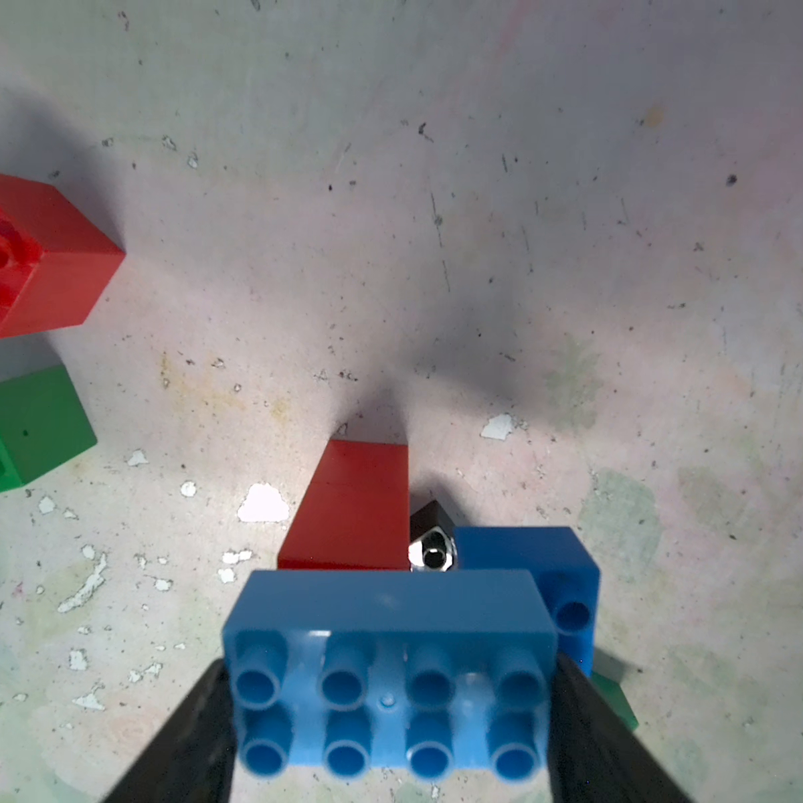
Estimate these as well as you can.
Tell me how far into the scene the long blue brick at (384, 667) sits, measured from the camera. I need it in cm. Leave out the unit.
7.7
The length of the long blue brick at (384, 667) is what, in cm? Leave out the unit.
5.4
